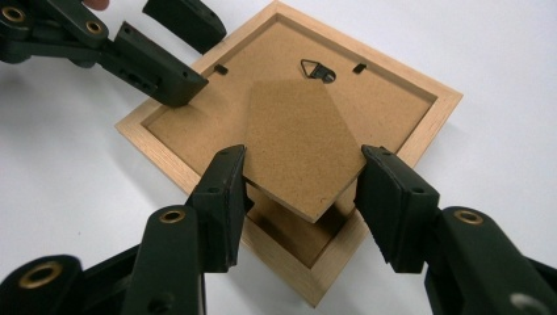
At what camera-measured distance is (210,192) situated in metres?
0.066

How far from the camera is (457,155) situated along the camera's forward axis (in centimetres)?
15.8

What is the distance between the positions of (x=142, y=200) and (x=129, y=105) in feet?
0.211

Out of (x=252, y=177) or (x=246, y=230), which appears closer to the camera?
(x=252, y=177)

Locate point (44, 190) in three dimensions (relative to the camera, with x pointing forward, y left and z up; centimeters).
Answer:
(15.2, 12.6, -1.8)

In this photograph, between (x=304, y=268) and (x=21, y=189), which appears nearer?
(x=304, y=268)

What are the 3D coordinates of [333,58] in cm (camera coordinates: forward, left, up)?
(15.7, -3.0, 5.4)

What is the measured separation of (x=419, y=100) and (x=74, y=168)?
188 mm

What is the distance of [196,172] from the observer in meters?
0.125

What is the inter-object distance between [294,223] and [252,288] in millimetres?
40

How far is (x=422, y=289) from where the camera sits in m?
0.127

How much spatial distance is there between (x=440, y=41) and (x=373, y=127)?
0.376 feet

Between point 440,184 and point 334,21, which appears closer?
point 440,184

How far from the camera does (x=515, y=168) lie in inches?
6.07

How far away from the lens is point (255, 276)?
132 millimetres

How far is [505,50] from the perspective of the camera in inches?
7.63

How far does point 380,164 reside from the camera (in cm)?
7.9
